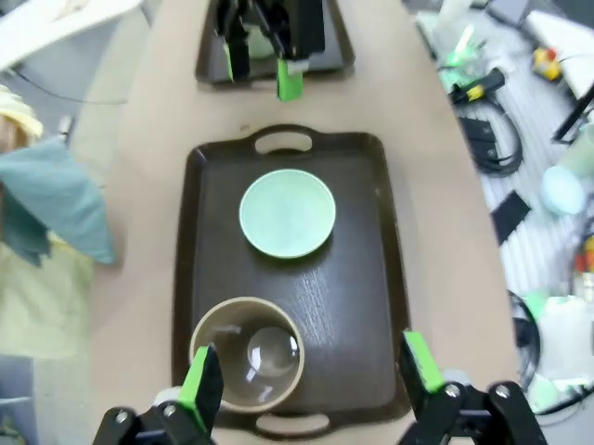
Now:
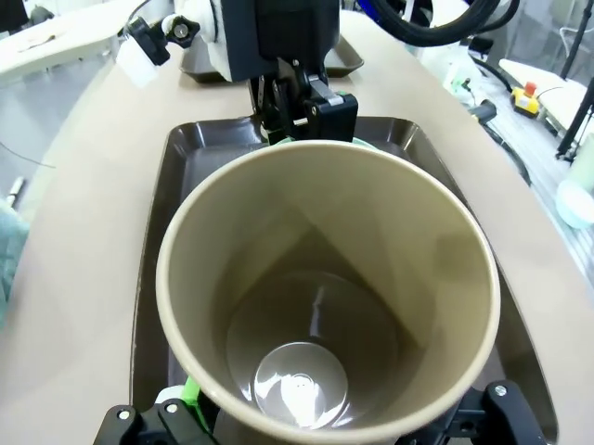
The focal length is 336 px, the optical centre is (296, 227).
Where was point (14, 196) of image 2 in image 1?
[65, 134]
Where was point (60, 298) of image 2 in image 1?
[127, 278]
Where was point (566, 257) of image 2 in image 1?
[494, 264]
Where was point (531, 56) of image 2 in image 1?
out of view
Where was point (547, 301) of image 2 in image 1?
[456, 301]
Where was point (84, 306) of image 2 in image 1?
[143, 283]
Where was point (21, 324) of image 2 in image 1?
[103, 295]
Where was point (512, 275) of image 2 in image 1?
[430, 276]
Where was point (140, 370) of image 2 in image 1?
[177, 325]
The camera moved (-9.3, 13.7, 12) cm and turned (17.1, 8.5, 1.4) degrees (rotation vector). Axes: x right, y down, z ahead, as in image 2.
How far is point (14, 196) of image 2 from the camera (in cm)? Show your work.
Same point in image 1: (65, 134)
Lens distortion: too large to triangulate
Estimated depth ≈ 149.7 cm
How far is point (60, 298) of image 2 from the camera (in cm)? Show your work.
Same point in image 1: (127, 278)
Lens distortion: too large to triangulate
Estimated depth ≈ 23.5 cm
